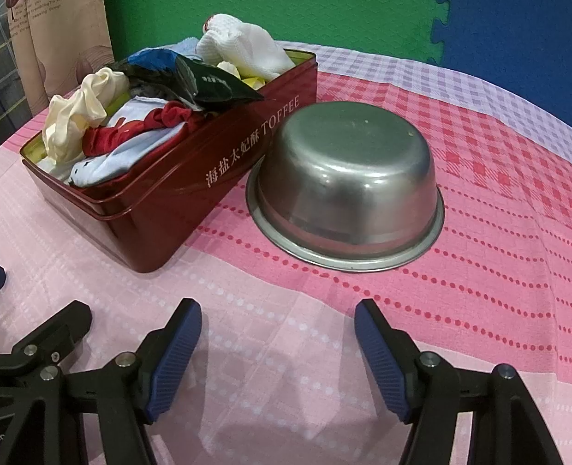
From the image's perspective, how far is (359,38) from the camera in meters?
0.367

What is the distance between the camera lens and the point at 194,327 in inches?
4.05

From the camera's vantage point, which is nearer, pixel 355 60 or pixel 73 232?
pixel 73 232

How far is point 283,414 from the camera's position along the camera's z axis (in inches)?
3.46

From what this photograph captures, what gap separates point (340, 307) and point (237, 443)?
0.068 metres

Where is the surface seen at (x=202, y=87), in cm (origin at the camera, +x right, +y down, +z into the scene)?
(-3.6, -6.4, 11.0)

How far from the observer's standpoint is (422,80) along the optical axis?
29.6 cm

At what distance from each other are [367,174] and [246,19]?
483 millimetres

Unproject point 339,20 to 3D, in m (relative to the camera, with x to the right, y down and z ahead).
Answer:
(0.089, -0.337, 0.357)

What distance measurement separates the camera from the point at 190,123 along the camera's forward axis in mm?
122

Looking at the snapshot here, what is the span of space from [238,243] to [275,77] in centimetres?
12.0

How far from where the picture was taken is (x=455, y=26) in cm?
28.2

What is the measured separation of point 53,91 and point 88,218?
61.9 cm

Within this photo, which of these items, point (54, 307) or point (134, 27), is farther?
point (134, 27)

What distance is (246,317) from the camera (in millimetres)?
114

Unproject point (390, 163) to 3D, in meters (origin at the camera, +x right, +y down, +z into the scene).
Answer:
(0.044, -0.029, 0.112)

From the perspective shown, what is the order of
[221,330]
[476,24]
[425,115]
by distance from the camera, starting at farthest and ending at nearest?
[476,24] > [425,115] > [221,330]

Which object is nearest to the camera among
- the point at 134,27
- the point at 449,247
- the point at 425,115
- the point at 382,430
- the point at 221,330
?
the point at 382,430

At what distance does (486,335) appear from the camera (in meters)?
0.100

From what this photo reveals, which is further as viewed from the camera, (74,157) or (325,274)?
(74,157)

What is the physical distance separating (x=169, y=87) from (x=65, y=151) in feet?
0.276

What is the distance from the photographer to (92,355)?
0.324 ft

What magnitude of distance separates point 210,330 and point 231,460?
0.055m
